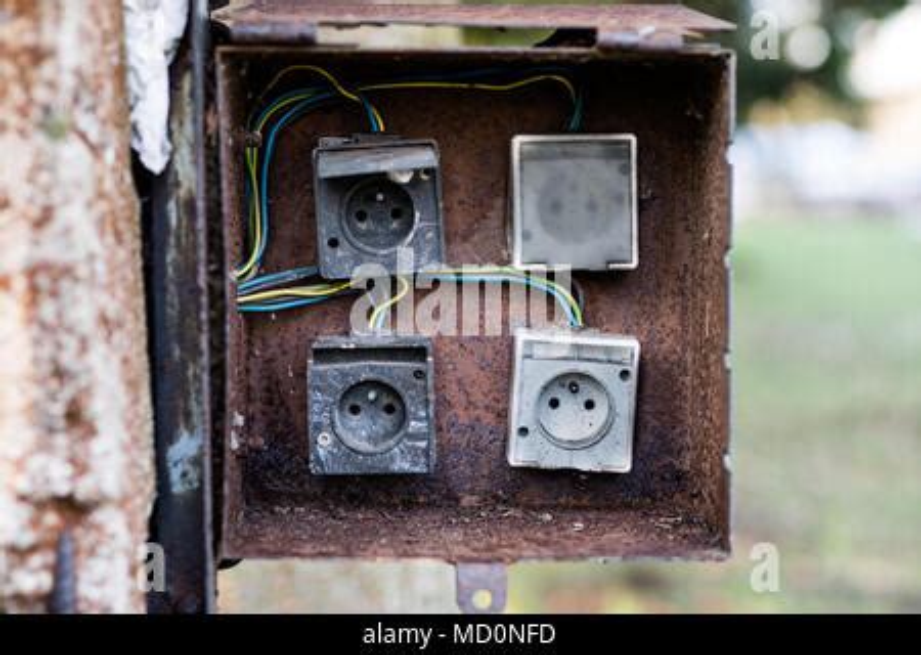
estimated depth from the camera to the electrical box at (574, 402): 43.1 inches.
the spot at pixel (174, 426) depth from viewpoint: 37.5 inches.
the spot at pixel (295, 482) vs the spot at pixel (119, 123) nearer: The spot at pixel (119, 123).
